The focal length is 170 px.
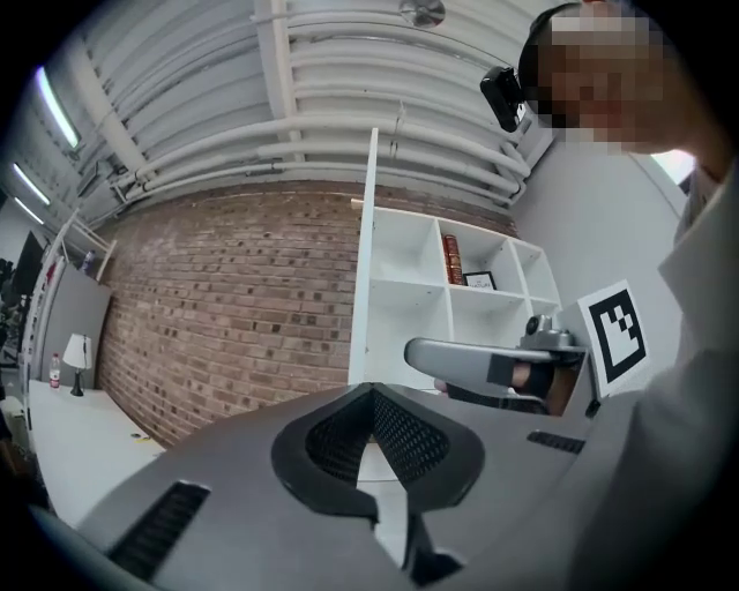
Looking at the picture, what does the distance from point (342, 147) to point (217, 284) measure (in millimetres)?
1090

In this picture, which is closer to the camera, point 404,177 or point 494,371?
point 494,371

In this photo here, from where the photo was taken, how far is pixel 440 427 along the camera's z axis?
0.056m

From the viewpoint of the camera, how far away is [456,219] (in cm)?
110.8

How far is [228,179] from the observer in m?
1.051

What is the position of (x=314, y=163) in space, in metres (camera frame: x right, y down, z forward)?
(-0.376, -0.904, 0.979)

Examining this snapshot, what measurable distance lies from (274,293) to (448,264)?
0.805m

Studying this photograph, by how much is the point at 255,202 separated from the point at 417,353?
4.604 ft

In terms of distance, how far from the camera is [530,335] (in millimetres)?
127

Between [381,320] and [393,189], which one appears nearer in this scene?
[381,320]

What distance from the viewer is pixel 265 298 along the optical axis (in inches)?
30.74

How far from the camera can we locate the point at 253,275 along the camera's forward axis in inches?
32.11

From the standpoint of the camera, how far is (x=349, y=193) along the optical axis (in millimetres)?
1097

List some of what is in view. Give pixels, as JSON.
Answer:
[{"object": "door", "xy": [365, 255]}]

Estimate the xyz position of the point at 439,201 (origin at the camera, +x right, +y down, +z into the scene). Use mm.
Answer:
(517, -717, 1162)

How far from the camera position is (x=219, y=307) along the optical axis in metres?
0.735

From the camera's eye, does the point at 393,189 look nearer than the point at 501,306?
No

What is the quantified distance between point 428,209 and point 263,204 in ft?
3.744
